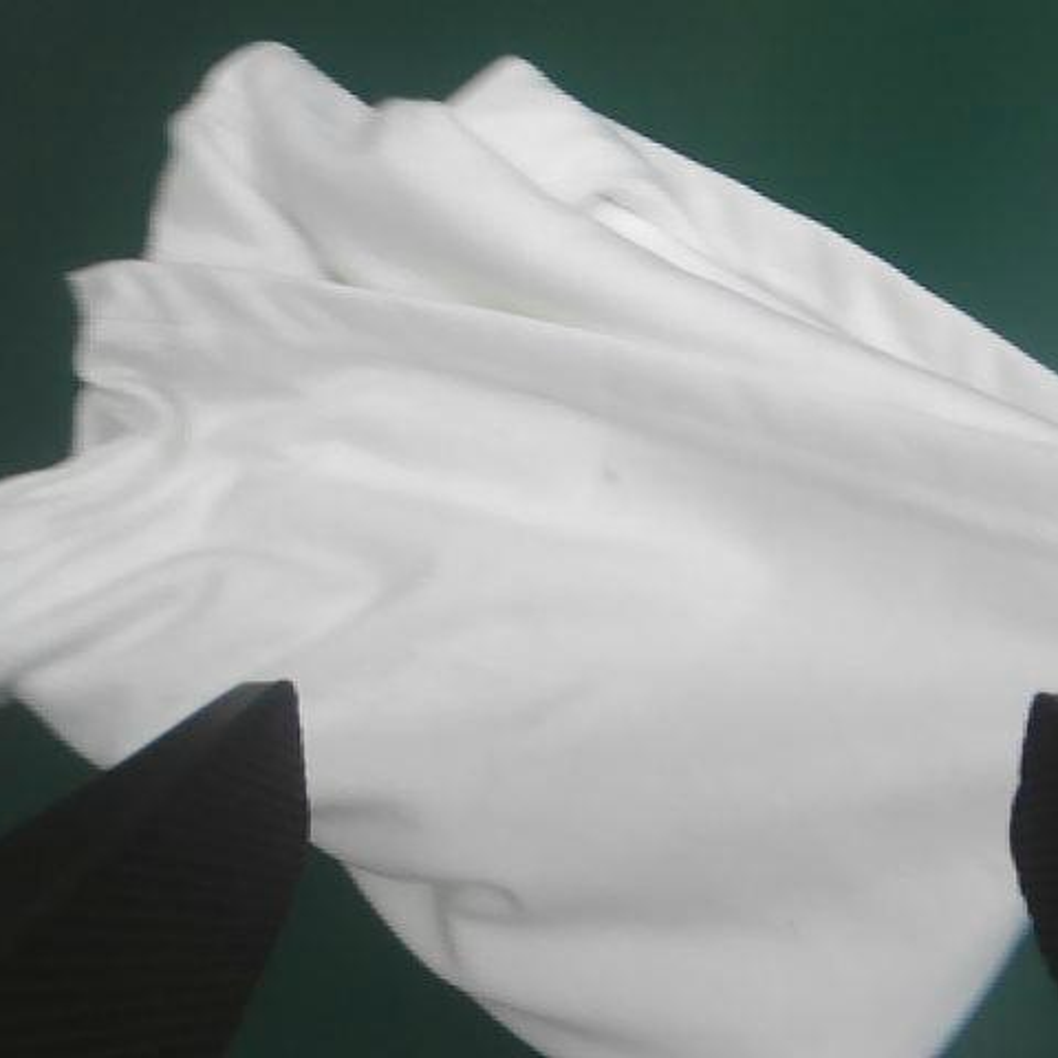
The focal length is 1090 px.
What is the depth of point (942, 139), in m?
0.259
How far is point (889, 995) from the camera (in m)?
0.233
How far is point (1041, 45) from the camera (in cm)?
25.5
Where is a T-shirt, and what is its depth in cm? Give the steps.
Position in the image: (611, 598)
Endpoints: (377, 911), (799, 216)
Size in the image = √((799 - 377)² + (911 - 216)²) = 813 px
Real size ≈ 20.3 cm
Depth = focal length × real size / size in the image = 1090 × 20.3 / 813 = 27.2 cm
